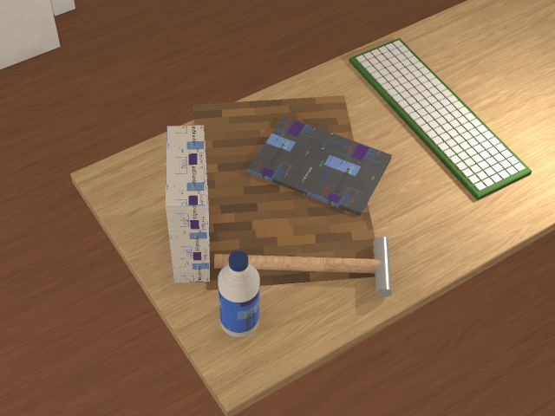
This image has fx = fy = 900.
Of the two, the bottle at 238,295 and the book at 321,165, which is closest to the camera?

the bottle

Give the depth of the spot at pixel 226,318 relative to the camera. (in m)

1.46 meters

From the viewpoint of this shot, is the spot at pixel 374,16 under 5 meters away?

yes

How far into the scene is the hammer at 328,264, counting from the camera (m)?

1.56 meters

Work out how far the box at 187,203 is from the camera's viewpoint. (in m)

1.39 meters

